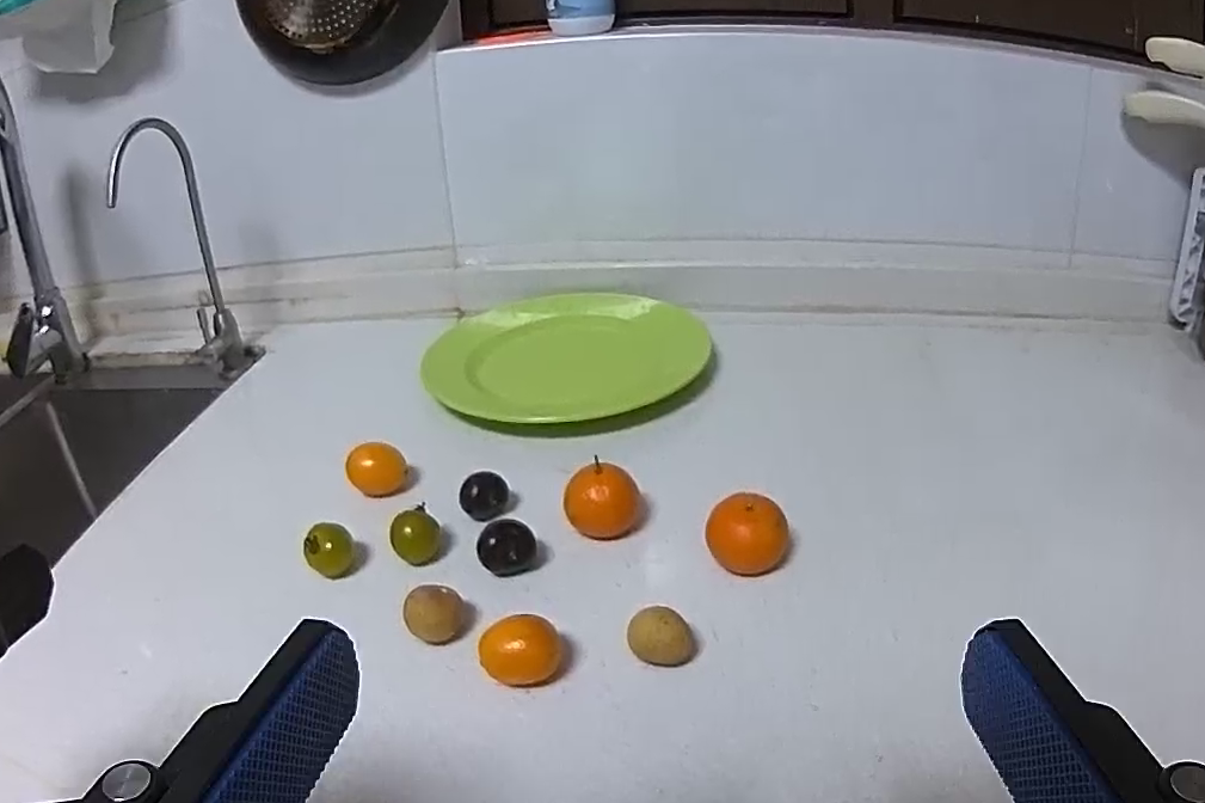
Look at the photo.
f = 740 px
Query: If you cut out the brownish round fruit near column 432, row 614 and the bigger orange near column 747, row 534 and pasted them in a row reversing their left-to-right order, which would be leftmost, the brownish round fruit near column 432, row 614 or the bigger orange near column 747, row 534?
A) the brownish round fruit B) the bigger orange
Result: B
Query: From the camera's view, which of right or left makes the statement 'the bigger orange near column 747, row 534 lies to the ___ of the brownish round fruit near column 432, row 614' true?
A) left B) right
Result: B
